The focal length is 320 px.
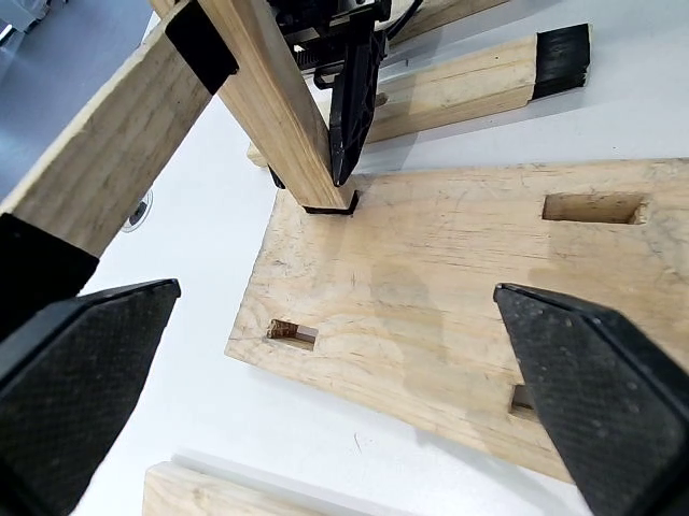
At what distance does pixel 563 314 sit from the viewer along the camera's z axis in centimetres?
7.8
